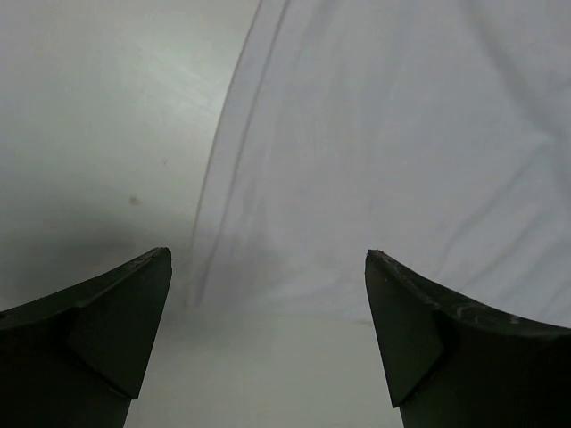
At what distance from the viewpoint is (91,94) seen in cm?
19.8

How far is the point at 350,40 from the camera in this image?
252 mm

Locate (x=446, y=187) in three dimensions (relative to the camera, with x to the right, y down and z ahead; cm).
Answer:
(15.0, -2.6, 31.1)

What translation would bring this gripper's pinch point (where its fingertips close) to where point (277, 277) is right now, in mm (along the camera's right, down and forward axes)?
(4, 29, 114)

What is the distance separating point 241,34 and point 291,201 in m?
0.115

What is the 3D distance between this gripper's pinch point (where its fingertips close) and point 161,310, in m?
0.047

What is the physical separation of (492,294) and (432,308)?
33.8cm

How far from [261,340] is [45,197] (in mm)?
174

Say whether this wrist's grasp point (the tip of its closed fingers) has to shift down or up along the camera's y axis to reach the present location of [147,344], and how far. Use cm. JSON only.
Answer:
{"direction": "down", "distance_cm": 2.8}

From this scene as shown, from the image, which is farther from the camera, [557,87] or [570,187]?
[570,187]

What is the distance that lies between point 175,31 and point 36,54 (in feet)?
0.248

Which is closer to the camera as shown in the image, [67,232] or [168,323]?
[67,232]

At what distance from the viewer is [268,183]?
24.7 cm

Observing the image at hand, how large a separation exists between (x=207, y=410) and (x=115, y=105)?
22.1 cm

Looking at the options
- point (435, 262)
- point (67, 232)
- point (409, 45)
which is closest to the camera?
point (67, 232)

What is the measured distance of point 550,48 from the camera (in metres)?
0.330

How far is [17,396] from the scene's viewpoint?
0.067 m

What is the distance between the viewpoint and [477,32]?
0.964ft

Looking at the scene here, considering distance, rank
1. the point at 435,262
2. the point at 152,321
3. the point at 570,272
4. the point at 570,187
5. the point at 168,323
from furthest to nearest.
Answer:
the point at 570,272 > the point at 570,187 > the point at 435,262 > the point at 168,323 > the point at 152,321

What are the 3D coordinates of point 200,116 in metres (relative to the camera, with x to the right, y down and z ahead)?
(-0.050, -0.064, 0.222)

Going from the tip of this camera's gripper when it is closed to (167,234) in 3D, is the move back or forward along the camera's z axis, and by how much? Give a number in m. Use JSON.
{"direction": "forward", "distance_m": 0.078}

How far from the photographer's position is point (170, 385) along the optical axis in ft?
0.805

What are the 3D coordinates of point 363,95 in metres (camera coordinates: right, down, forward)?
(0.064, -0.092, 0.264)

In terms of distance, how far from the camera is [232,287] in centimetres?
25.1

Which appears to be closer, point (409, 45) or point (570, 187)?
point (409, 45)

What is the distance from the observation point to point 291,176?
0.253 metres

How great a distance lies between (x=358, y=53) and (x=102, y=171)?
0.637 feet
